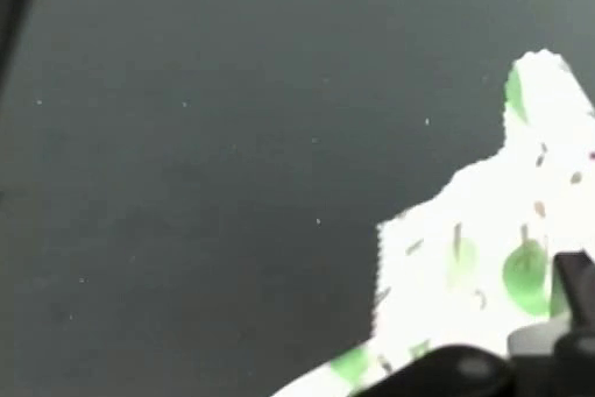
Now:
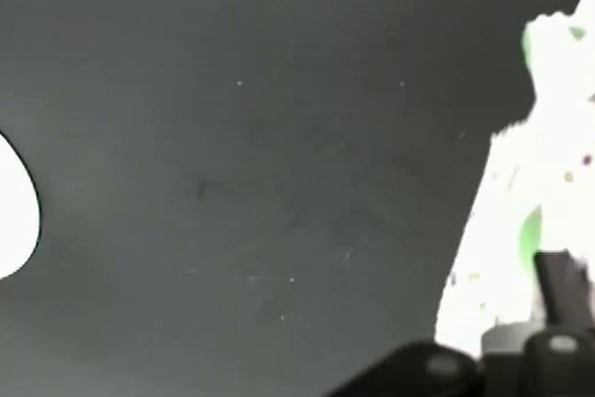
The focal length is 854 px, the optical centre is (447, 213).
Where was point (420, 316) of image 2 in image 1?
[199, 311]
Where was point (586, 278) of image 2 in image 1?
moved
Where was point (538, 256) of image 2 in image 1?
moved
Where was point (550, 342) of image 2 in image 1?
on the gripper
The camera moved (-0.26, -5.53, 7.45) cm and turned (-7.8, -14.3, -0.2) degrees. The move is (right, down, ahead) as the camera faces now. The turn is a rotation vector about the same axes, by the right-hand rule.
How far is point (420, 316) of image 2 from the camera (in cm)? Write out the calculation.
Same point in image 1: (199, 311)
Lens distortion: small
Without the rotation = (199, 311) rotated by (7.8, 14.3, 0.2) degrees = (420, 192)
Disparity in y = 192 - 316 = -124 px
Pixels from centre = 192 - 213 = -21 px
Depth = (focal length × move down - pixels from centre × move ahead) / disparity = (854 × (-5.53) - (-21) × 7.45) / (-124) = (-4722.62 - (-156.45)) / (-124) = -4566.17 / (-124) = 36.8 cm
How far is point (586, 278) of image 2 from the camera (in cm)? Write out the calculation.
Same point in image 1: it moved, so can't triangulate
Depth by eye ≈ 16.3 cm
